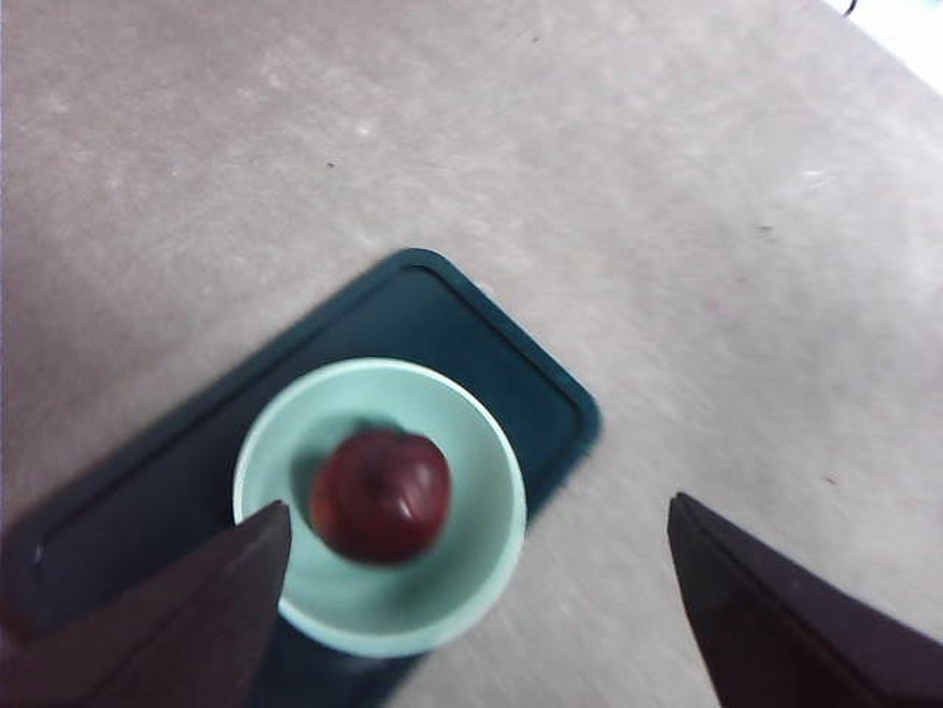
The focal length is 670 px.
Distance from the claw tips to the bowl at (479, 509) is estimated at 203 mm.
